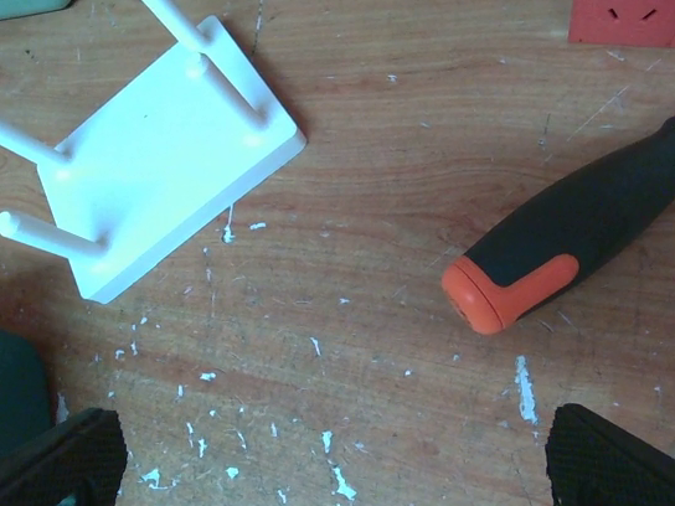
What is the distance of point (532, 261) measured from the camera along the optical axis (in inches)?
7.03

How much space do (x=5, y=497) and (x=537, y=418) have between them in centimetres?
18.7

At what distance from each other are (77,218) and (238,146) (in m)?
0.12

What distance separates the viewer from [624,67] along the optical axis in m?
0.23

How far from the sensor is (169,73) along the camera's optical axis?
308mm

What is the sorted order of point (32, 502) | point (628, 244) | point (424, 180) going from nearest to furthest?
point (32, 502) → point (628, 244) → point (424, 180)

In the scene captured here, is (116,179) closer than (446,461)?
No

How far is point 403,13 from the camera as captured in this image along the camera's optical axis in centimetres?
28.0

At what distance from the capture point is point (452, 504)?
19.6cm

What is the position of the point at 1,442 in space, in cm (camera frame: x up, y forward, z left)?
(-9.3, 22.9, 16.4)

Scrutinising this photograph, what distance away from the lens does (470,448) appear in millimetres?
200

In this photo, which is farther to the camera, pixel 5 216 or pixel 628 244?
pixel 5 216

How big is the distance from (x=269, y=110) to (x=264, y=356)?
0.442 ft

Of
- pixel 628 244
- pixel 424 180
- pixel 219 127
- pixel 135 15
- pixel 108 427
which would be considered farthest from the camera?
pixel 135 15

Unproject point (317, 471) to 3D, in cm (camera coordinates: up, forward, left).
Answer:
(-10.0, 21.8, 0.9)

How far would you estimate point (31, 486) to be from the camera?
0.222 ft

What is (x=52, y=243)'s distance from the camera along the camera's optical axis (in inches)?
9.75

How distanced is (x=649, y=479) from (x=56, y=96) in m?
0.43

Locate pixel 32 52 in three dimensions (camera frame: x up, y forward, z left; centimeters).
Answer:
(16.6, 39.4, 25.2)

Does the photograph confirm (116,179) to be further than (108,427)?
Yes

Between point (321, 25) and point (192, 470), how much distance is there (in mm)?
264

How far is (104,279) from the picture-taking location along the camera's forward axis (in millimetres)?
275

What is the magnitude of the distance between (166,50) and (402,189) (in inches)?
8.29
